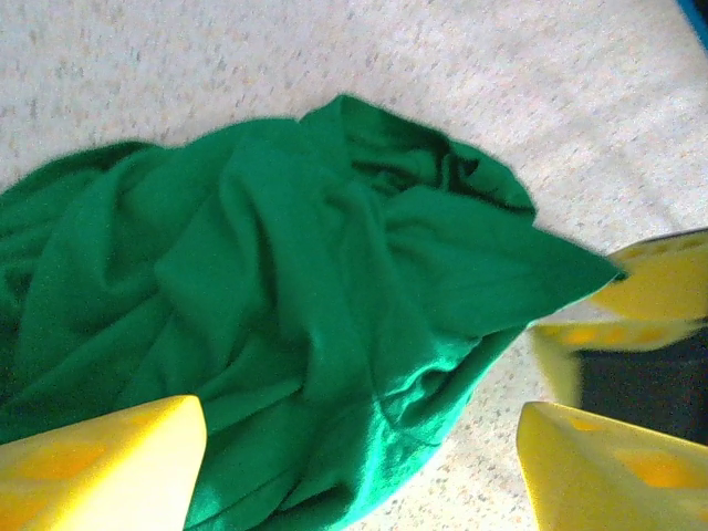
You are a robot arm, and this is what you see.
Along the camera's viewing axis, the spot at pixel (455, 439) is 25.0 centimeters out.
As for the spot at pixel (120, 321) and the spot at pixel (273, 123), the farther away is the spot at pixel (273, 123).
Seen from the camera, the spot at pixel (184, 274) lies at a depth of 15.7 centimeters.
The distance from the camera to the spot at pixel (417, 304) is 16.1 centimeters.
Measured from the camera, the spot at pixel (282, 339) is 16.1 centimeters away.
